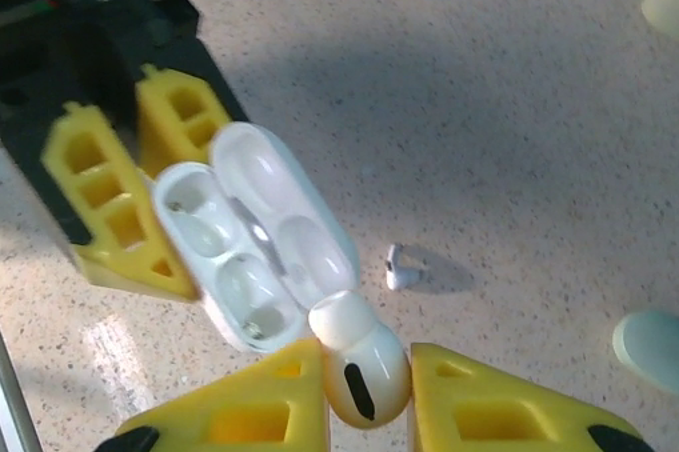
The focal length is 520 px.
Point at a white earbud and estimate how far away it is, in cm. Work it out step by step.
Pixel: (363, 366)
Edges: (345, 289), (379, 425)
Size in pixels = √((379 - 345)² + (425 - 289)²) = 140 px
Actual size ≈ 2.2 cm
Depth = focal length × actual size / size in pixels = 520 × 2.2 / 140 = 8.2 cm
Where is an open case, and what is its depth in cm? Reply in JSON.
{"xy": [248, 238], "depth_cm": 15.1}
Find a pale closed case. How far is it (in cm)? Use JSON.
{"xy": [667, 354], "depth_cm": 31.3}
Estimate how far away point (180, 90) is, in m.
0.162
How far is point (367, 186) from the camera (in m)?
0.392
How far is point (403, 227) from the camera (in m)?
0.378
